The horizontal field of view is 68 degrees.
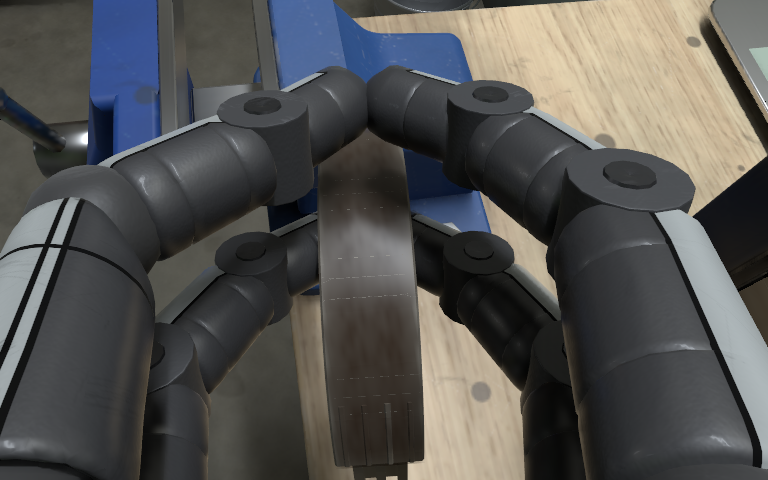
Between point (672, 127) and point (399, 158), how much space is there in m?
0.331

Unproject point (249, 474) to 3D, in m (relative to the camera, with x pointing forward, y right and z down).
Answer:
(1.104, -0.262, 0.457)

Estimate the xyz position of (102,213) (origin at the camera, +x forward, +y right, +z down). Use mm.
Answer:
(74, -37, -3)

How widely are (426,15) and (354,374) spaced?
363 mm

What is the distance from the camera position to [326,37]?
24.5 cm

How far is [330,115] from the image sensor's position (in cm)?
10.8

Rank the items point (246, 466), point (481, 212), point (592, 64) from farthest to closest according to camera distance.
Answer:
point (246, 466) > point (592, 64) > point (481, 212)

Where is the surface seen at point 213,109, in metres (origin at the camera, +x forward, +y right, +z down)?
(0.300, -0.090, -0.069)

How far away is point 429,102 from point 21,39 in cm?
178.2

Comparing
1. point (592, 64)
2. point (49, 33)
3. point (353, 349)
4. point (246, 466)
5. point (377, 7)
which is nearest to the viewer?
point (353, 349)

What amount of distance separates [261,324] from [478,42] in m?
0.354

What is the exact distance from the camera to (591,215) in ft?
0.247

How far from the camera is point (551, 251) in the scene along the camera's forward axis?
8.8 cm

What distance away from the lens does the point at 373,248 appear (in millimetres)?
129

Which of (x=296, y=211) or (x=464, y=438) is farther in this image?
(x=296, y=211)

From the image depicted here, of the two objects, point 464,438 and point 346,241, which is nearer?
point 346,241

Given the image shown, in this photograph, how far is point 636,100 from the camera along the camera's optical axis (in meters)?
0.408

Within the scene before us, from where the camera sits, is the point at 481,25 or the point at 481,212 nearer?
the point at 481,212

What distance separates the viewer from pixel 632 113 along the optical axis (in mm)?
403

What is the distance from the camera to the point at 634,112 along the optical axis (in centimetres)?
40.3

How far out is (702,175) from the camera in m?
0.385

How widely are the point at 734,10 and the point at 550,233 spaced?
1.488 feet

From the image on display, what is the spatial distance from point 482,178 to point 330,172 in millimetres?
51
